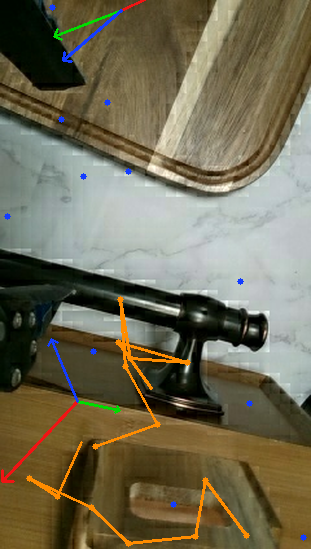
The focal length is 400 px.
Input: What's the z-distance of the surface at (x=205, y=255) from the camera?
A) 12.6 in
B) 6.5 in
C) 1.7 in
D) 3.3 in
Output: A)
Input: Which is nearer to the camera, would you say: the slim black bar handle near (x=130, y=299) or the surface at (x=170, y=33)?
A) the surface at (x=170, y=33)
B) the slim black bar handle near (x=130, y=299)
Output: B)
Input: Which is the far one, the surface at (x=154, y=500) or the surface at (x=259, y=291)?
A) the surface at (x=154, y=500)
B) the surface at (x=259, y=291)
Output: B)
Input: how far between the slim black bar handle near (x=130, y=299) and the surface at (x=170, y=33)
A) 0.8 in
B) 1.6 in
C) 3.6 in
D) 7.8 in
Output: D)
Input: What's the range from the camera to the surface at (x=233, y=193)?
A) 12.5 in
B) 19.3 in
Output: A)
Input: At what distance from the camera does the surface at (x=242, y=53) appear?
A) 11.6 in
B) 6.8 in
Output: A)
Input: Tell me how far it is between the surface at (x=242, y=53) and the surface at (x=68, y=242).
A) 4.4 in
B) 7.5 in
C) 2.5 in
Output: B)
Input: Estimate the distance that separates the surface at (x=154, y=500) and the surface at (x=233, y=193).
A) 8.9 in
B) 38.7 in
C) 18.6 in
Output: A)
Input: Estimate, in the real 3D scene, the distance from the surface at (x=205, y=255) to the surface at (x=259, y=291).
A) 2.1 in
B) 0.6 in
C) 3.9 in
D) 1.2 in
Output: A)
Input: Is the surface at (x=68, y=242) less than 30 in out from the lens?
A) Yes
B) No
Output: A)
